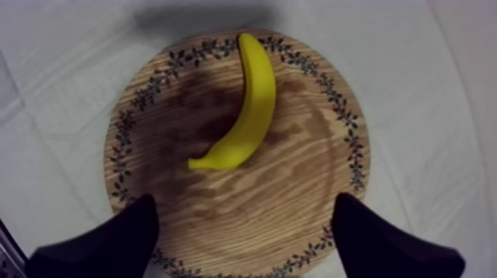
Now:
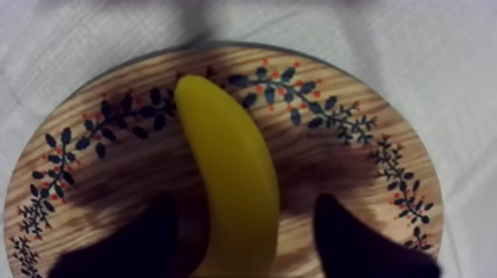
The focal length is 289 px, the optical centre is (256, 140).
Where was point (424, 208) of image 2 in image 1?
[352, 118]
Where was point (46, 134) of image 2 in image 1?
[170, 52]
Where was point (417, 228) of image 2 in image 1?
[350, 130]
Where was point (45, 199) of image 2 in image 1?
[157, 85]
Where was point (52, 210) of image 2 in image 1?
[158, 92]
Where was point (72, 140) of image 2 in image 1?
[183, 56]
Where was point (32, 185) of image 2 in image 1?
[151, 77]
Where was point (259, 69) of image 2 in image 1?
[269, 37]
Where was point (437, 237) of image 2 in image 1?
[365, 140]
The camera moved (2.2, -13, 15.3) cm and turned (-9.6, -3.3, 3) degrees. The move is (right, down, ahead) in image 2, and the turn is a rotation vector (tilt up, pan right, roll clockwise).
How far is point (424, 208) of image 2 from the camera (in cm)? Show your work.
Same point in image 1: (352, 118)
Lens distortion: too large to triangulate
Estimated depth ≈ 15.7 cm
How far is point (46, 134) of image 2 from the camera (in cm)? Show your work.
Same point in image 1: (170, 52)
Lens distortion: too large to triangulate
Estimated depth ≈ 11.1 cm
